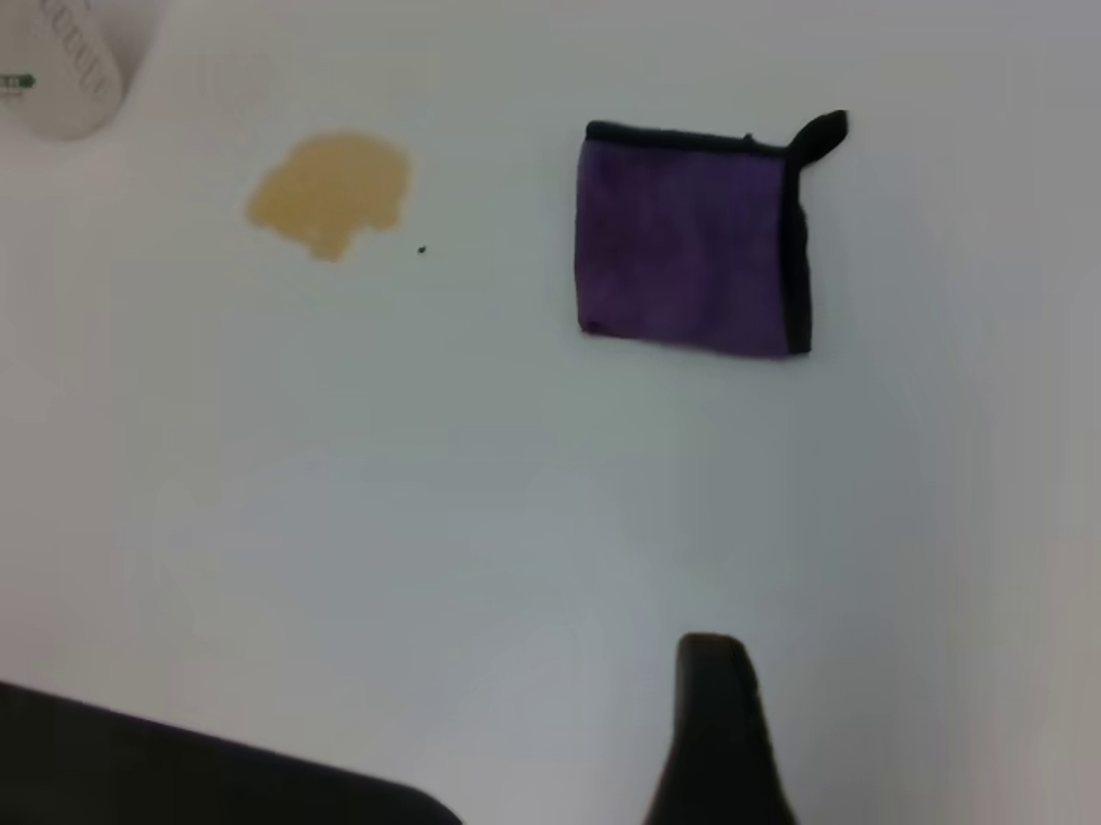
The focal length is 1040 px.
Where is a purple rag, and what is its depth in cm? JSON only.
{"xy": [690, 258], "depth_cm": 50.2}
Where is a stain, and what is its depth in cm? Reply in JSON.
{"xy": [341, 181], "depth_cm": 54.0}
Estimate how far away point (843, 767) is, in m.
0.43
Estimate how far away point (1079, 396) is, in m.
0.48
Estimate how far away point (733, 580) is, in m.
0.46
